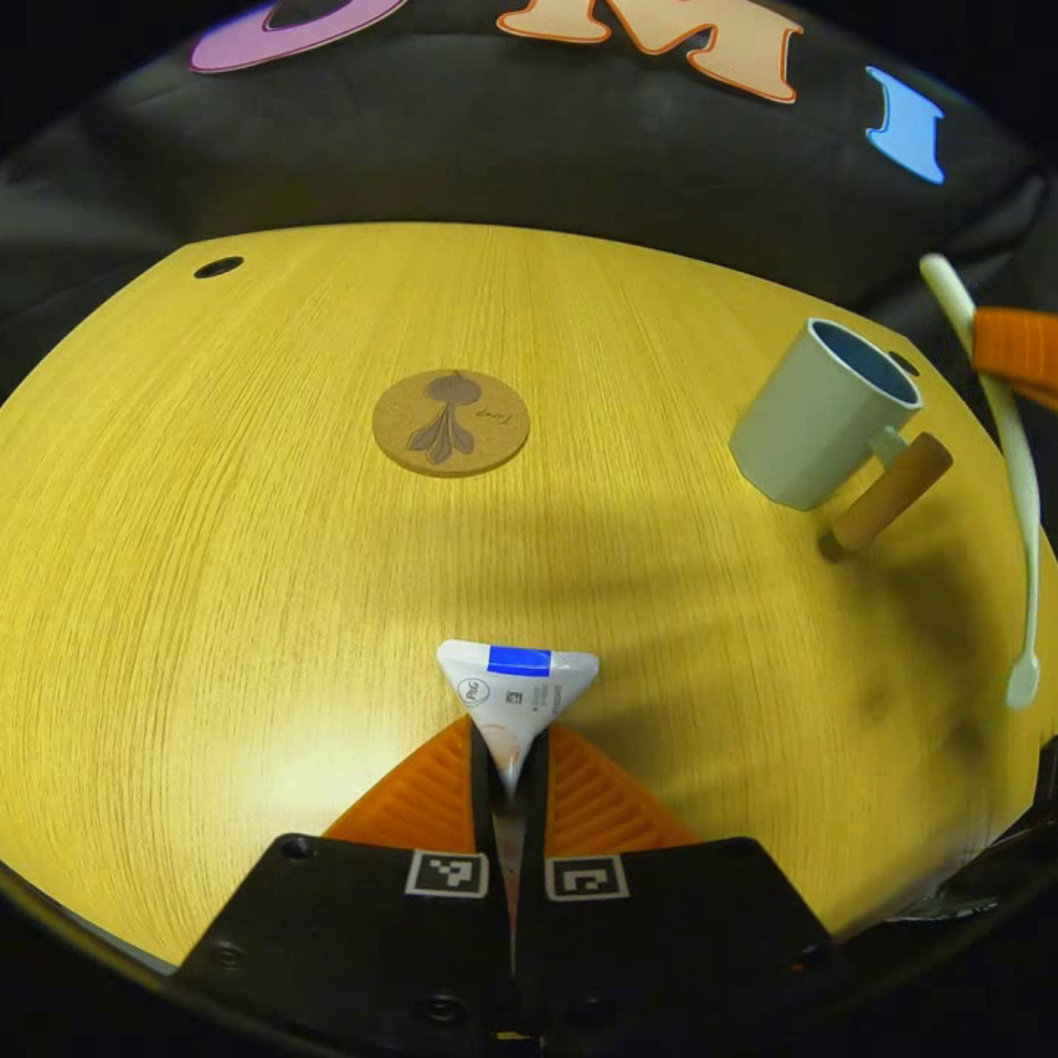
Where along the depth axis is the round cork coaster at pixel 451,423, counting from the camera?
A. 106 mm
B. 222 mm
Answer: B
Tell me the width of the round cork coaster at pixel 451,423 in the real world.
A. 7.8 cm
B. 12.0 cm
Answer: A
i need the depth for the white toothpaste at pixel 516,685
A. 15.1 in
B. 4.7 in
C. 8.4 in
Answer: B
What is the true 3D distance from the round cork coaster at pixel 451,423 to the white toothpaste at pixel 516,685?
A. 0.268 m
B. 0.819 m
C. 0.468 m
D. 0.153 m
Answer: D
